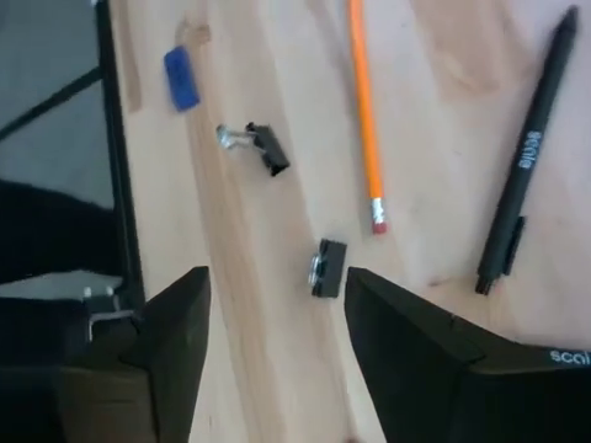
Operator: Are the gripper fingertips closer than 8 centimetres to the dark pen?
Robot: No
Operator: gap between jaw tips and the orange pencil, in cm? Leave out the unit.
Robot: 20.5
